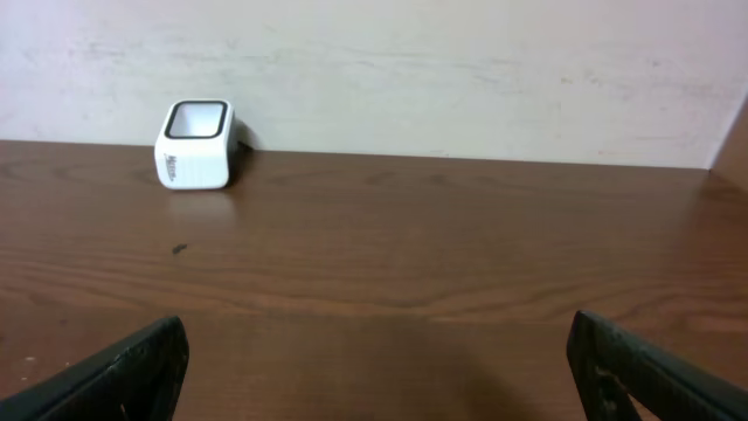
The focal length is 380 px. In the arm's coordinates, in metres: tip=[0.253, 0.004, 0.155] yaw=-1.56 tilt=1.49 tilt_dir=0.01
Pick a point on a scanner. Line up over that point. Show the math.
Scanner: pixel (196, 145)
Spot straight below the gripper: below the picture
Error right in the picture ≈ -0.214 m
Error up in the picture ≈ 0.376 m
Picture right, in the arm's axes = (cos(yaw), sin(yaw)) = (cos(-1.56), sin(-1.56)) = (0.011, -1.000)
Picture up, in the arm's axes = (-sin(yaw), cos(yaw)) = (1.000, 0.011)
Move = error right × picture right + error up × picture up = -0.214 × (0.011, -1.000) + 0.376 × (1.000, 0.011) = (0.374, 0.218) m
Goal = tip + move = (0.253, 0.004) + (0.374, 0.218) = (0.627, 0.222) m
Length of the move = √(0.374² + 0.218²) = 0.433 m
Already lined up (within 0.02 m)? 0.433 ≥ 0.02, so no
